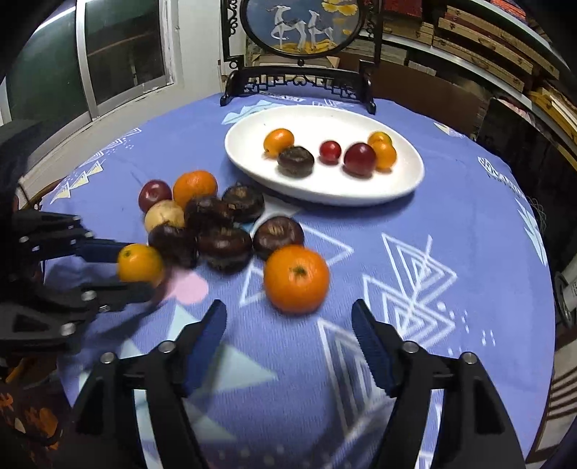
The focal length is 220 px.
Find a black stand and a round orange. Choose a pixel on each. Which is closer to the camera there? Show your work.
Black stand: at (299, 81), depth ≈ 46.4 cm
Round orange: at (296, 278), depth ≈ 12.8 cm
Comparison: 12.8 < 46.4
Answer: round orange
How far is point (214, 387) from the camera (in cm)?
11.2
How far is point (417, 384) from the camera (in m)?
0.054
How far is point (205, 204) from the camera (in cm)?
16.4
